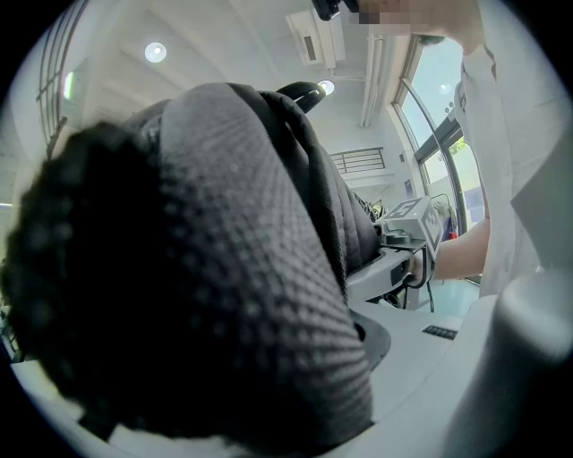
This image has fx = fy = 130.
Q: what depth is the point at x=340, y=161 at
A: 3.85 m
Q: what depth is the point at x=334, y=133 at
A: 3.74 m
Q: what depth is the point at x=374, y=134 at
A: 3.40 m
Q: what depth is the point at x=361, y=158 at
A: 3.64 m
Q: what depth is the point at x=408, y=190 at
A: 2.61 m
